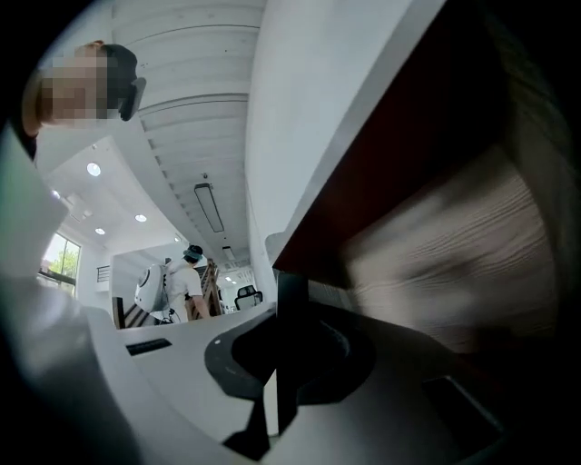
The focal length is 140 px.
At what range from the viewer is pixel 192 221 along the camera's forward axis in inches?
94.25

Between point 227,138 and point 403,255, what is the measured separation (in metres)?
1.88

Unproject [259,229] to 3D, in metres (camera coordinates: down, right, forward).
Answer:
(-0.025, -0.312, 1.268)

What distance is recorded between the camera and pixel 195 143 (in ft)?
4.06

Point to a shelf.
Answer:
[454, 263]

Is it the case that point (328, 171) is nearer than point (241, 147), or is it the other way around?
point (328, 171)

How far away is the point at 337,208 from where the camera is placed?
102mm

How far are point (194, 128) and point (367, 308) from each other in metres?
1.94

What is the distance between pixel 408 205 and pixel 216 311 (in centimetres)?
452.6

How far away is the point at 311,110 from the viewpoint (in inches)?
10.20

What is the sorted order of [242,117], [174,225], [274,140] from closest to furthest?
[274,140]
[242,117]
[174,225]

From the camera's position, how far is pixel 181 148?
47.18 inches

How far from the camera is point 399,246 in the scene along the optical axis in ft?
0.49

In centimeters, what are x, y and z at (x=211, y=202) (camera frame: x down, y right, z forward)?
(-40.6, -110.1, 168.1)

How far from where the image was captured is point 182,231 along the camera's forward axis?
7.243ft

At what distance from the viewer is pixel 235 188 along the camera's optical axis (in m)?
2.08

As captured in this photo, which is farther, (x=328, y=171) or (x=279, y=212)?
(x=279, y=212)

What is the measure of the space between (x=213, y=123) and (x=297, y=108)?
1450 mm
